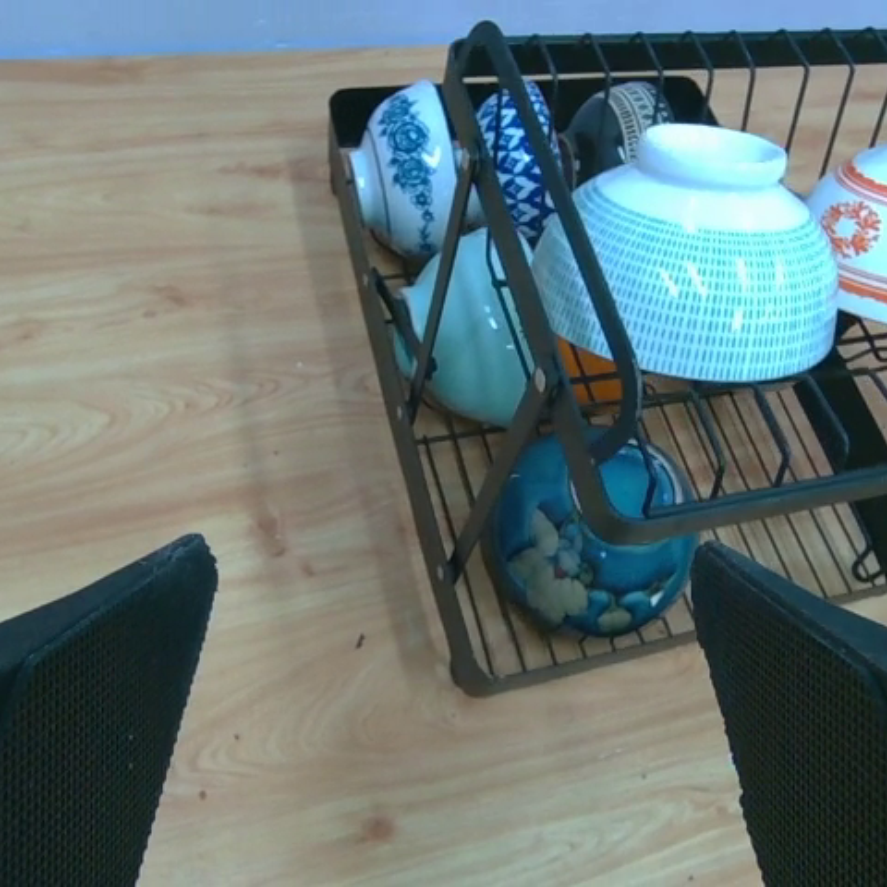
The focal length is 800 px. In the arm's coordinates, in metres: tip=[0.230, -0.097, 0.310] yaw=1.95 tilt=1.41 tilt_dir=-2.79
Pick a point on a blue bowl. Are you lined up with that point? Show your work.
Blue bowl: pixel (594, 586)
Spot straight below the gripper: (362, 782)
Gap right in the picture ≈ 0.105 m
Gap up in the picture ≈ 0.086 m
Picture right, in the arm's axes = (cos(yaw), sin(yaw)) = (cos(1.95), sin(1.95)) = (-0.370, 0.929)
Picture up, in the arm's axes = (-sin(yaw), cos(yaw)) = (-0.929, -0.370)
Move = gap right × picture right + gap up × picture up = 0.105 × (-0.370, 0.929) + 0.086 × (-0.929, -0.370) = (-0.119, 0.066) m
Target = tip + move = (0.230, -0.097) + (-0.119, 0.066) = (0.111, -0.031) m
Distance to move = √((-0.119)² + 0.066²) = 0.136 m
Lined up (within 0.02 m)? 0.136 ≥ 0.02, so no
